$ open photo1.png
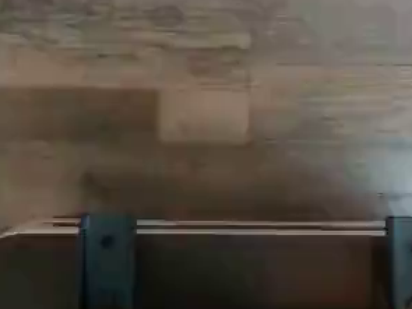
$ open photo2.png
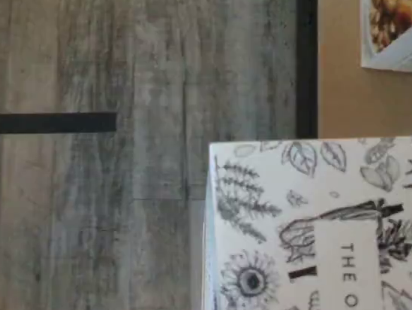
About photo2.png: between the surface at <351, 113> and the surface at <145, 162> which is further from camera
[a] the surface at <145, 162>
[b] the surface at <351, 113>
[a] the surface at <145, 162>
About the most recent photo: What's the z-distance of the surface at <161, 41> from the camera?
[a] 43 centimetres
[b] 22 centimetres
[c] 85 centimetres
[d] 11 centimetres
[a] 43 centimetres
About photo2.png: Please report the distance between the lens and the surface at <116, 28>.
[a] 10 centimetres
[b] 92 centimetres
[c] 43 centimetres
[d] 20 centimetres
[c] 43 centimetres
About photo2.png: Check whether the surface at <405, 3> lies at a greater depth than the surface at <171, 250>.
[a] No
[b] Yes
[a] No
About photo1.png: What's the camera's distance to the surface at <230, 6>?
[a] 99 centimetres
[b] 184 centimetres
[a] 99 centimetres
